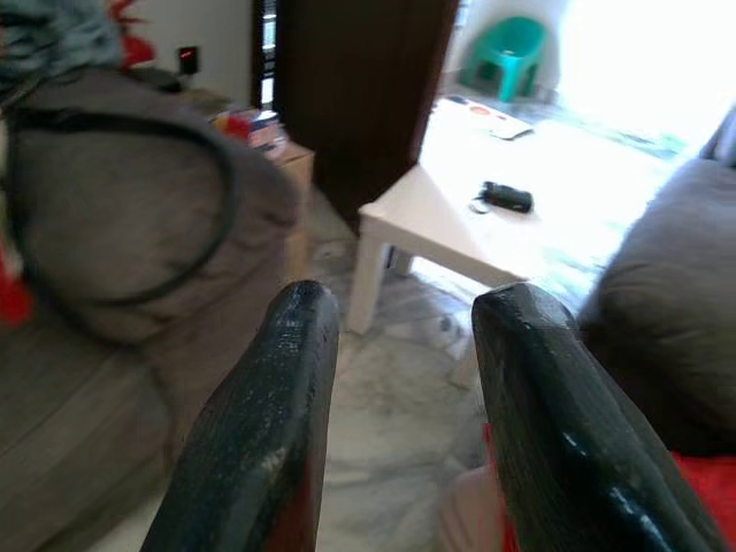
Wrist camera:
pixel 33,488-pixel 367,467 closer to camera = pixel 33,488
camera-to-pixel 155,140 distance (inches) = 20.3
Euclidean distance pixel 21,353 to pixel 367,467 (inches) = 23.9
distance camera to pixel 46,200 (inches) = 18.8
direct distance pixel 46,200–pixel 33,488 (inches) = 11.1
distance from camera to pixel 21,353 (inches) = 17.6
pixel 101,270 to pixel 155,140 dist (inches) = 6.5
